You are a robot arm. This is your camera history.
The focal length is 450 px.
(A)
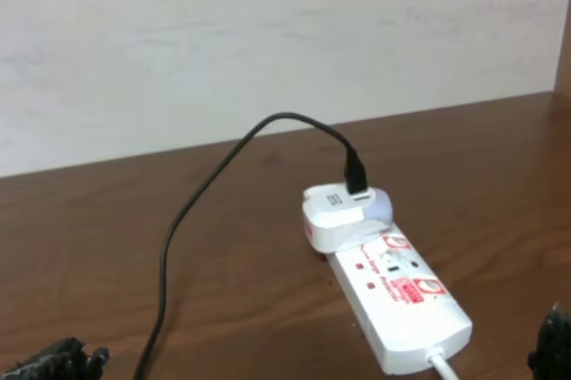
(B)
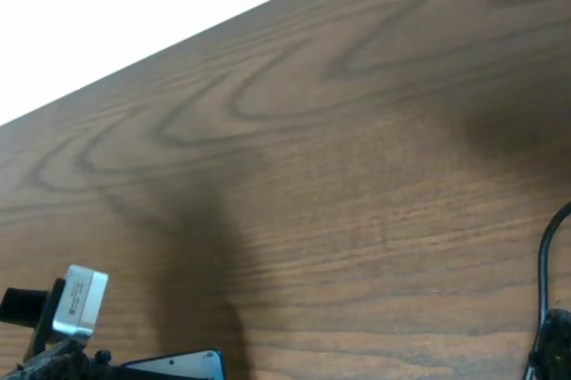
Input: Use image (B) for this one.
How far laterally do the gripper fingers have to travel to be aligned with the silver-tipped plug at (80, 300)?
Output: 12.8 centimetres left
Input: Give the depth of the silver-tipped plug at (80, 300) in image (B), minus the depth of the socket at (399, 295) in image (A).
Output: -4.0 centimetres
